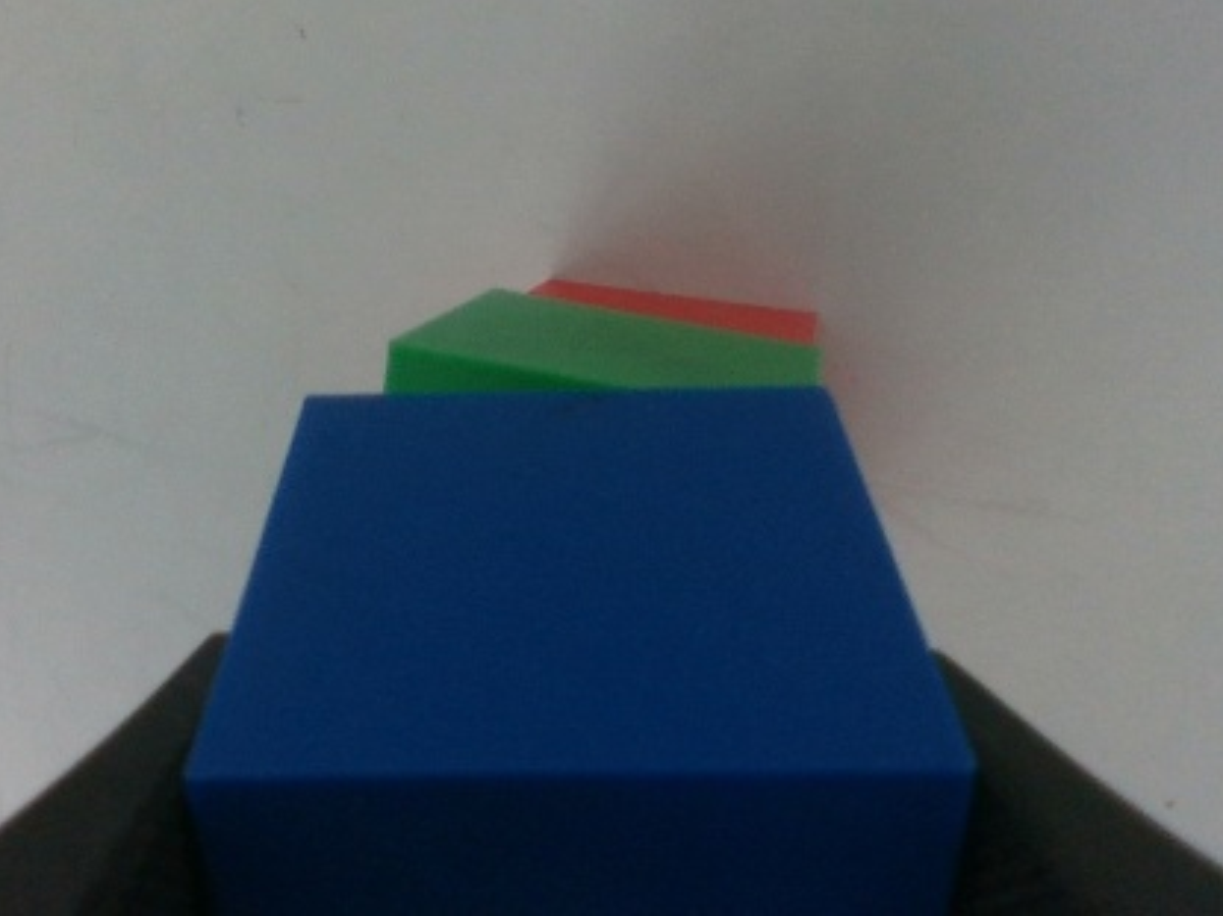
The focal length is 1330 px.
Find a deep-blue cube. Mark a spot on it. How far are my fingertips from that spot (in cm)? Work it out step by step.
Where the fingertips would meet: at (557, 751), depth: about 11.9 cm
Deep-blue cube: at (576, 705), depth: about 9.2 cm
Ahead = object depth - fingertip depth = 9.2 - 11.9 = -2.7 cm
Right of the fingertips: about 0.0 cm
Down from the fingertips: about -1.0 cm
Distance = sqrt(ahead^2 + right^2 + down^2) = sqrt((-2.7)^2 + 0.0^2 + (-1.0)^2) = 2.9 cm
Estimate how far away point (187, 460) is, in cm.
26.9
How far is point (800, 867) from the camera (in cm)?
9.2
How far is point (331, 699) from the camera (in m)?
0.094
